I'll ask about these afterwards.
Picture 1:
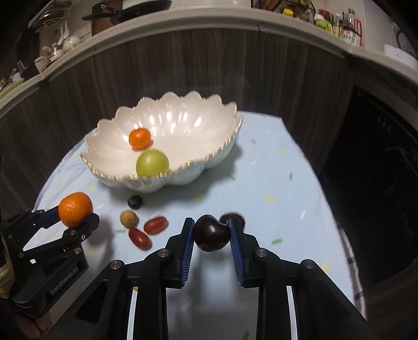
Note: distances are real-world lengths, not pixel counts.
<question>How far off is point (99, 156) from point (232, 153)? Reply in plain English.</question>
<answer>The distance from point (232, 153) to point (99, 156) is 241 millimetres.</answer>
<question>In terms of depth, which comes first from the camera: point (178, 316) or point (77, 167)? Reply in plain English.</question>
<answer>Looking at point (178, 316) and point (77, 167), what sits nearer the lens is point (178, 316).</answer>
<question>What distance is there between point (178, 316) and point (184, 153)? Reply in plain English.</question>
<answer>The 3D distance between point (178, 316) and point (184, 153) comes to 247 millimetres.</answer>
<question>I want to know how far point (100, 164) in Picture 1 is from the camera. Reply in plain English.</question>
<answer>Point (100, 164) in Picture 1 appears at a camera distance of 224 millimetres.</answer>
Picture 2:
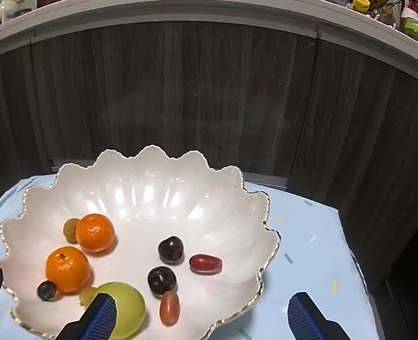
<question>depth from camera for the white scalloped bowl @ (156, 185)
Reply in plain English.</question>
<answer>The white scalloped bowl @ (156, 185) sits 340 millimetres from the camera.</answer>
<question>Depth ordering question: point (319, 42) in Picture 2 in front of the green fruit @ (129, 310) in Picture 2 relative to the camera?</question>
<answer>nope</answer>
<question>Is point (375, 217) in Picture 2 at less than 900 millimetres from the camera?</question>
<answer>yep</answer>
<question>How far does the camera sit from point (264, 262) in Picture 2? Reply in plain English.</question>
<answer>The estimated depth of point (264, 262) in Picture 2 from the camera is 201 millimetres.</answer>
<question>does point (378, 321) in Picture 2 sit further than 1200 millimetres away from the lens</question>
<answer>nope</answer>
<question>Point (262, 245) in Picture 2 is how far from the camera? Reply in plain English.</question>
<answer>The camera's distance to point (262, 245) in Picture 2 comes out to 223 millimetres.</answer>
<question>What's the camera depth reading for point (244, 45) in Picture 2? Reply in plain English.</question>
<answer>Judging by eye, point (244, 45) in Picture 2 is 432 millimetres from the camera.</answer>
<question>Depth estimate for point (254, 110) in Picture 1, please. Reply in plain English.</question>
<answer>The distance between the lens and point (254, 110) in Picture 1 is 539 millimetres.</answer>
